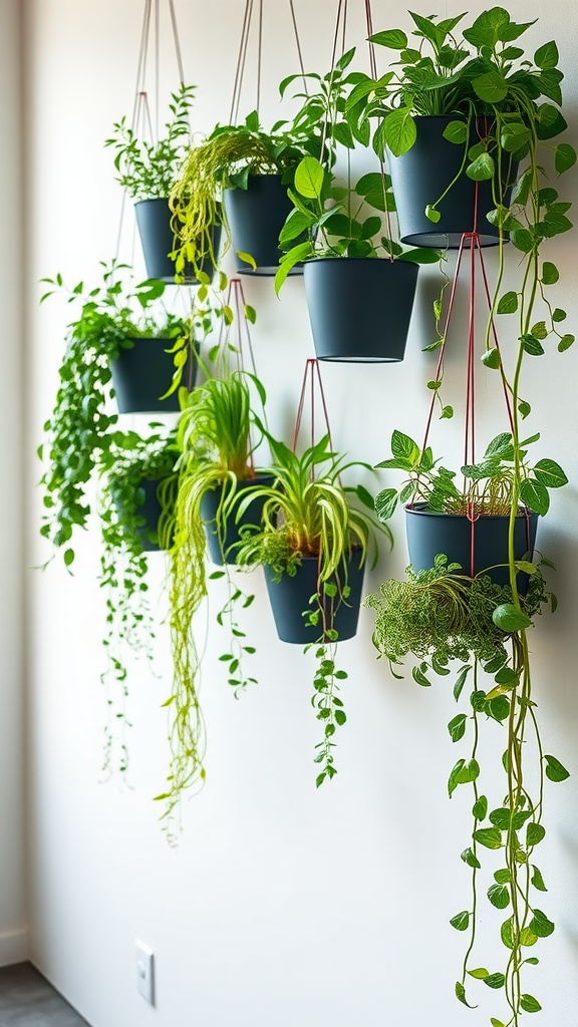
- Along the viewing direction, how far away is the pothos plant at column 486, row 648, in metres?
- 2.292 metres or so.
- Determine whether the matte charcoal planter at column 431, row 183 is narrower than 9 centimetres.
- nope
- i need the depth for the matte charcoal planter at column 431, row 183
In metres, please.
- 2.287 metres or so.
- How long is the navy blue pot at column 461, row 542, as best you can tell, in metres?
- Looks like 0.177 metres.
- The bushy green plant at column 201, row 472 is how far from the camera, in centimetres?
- The depth is 296.5 centimetres.
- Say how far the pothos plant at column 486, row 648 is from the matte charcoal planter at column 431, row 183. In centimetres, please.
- Straight line: 65.2 centimetres.
